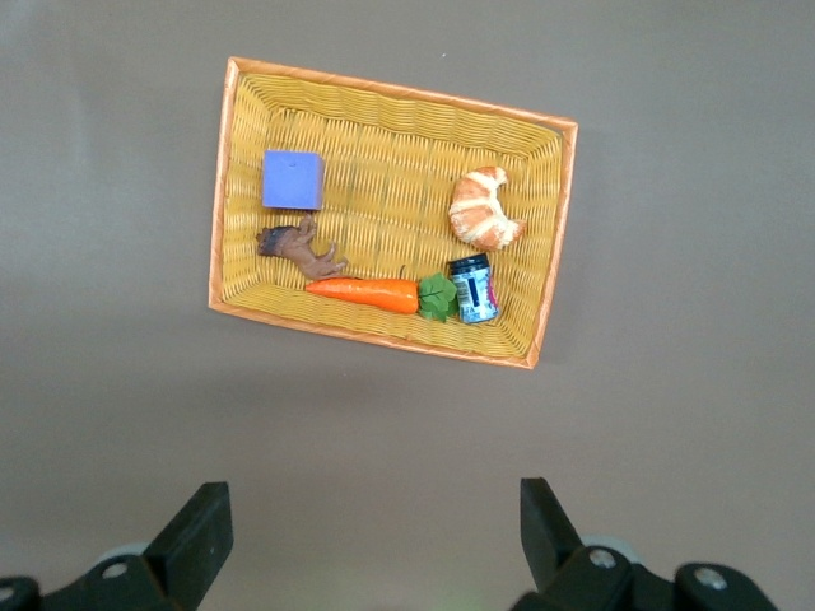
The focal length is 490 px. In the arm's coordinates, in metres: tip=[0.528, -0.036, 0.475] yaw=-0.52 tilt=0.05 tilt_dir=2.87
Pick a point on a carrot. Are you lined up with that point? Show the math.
Carrot: at (395, 295)
Going straight down, the gripper lands at: (414, 310)
Offset right in the picture ≈ -0.023 m
Offset up in the picture ≈ 0.018 m
Picture right, in the arm's axes = (cos(yaw), sin(yaw)) = (cos(-0.52), sin(-0.52)) = (0.868, -0.497)
Picture up, in the arm's axes = (-sin(yaw), cos(yaw)) = (0.497, 0.868)
Move = offset right * picture right + offset up * picture up = -0.023 * (0.868, -0.497) + 0.018 * (0.497, 0.868) = (-0.011, 0.027) m
Target = tip + move = (0.528, -0.036) + (-0.011, 0.027) = (0.517, -0.009) m
Length of the move = sqrt((-0.011)^2 + 0.027^2) = 0.029 m
Lined up (within 0.02 m)? 0.029 >= 0.02, so no
